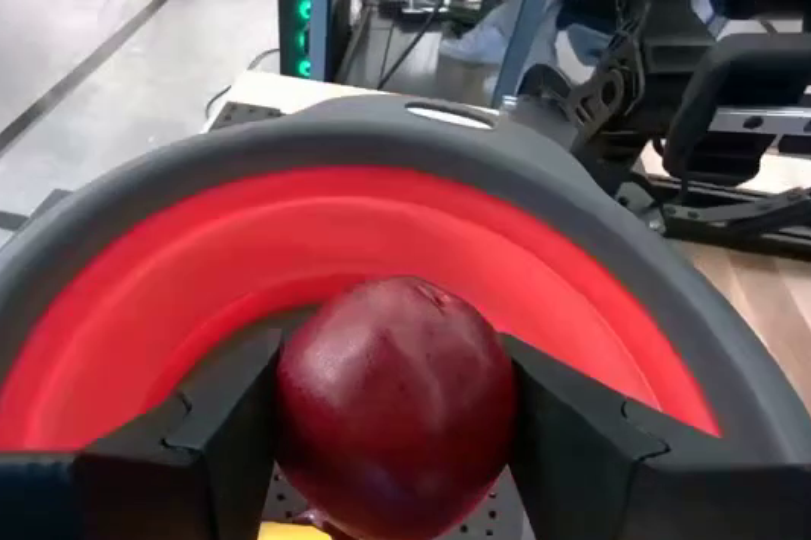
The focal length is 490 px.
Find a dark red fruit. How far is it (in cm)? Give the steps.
Position in the image: (396, 396)
Edge pixels: (307, 496), (484, 320)
Apparent size = sqrt((484 - 307)**2 + (496 - 320)**2) = 250 px
Real size ~ 4.4 cm
Depth = focal length * real size / apparent size = 490 * 4.4 / 250 = 8.6 cm
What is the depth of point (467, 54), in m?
2.153
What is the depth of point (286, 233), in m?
0.182
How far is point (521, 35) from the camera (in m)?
1.413
